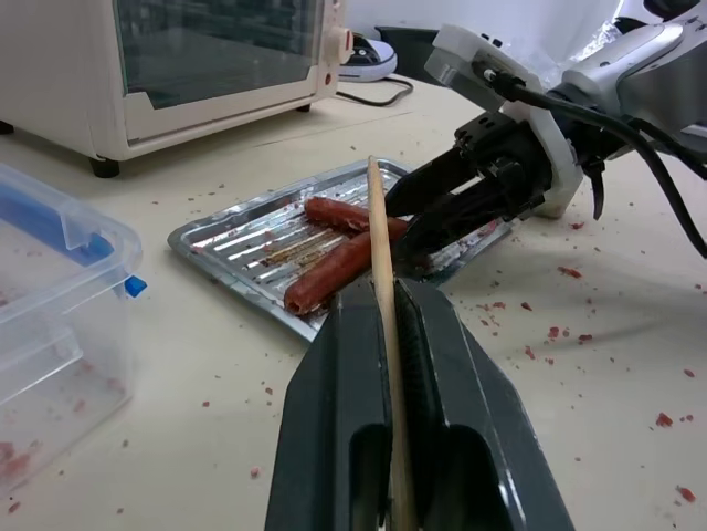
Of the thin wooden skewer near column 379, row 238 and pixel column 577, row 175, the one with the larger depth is pixel column 577, row 175.
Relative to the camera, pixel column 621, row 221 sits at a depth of 0.383 metres.
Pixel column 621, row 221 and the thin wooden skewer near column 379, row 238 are 0.348 metres apart.
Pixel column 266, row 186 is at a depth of 0.336 metres.
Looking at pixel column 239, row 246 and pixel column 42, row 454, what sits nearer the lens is pixel column 42, row 454.
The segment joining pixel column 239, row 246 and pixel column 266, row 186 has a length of 0.096 metres.
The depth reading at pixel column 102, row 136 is 0.292 metres.
